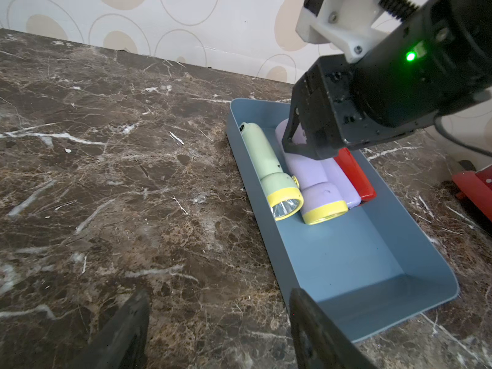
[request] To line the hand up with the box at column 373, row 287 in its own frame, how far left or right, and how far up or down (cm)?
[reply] right by 16.7 centimeters; down by 10.6 centimeters
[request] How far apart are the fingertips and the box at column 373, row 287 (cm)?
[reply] roughly 21.7 centimeters
